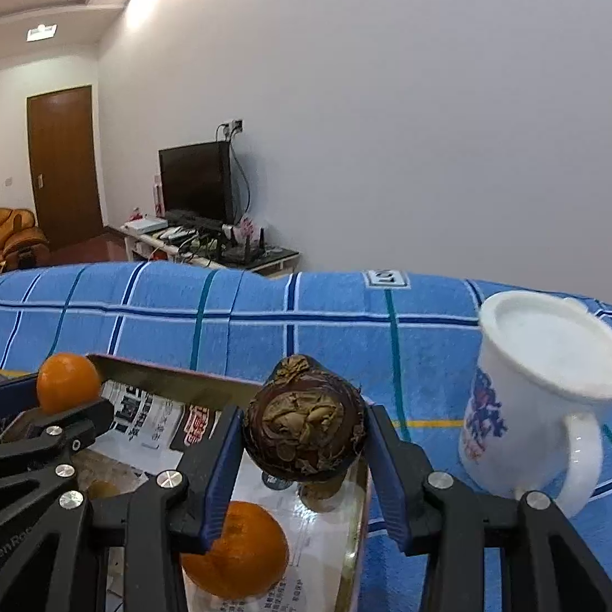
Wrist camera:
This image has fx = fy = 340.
Q1. Sliding the white mug straight sideways out of the frame, which way is the shorter trip, right or left?
A1. right

Q2. When shrinking the frame from the left edge only, which survives the crop longest, the brown taro root or the white mug?
A2. the white mug

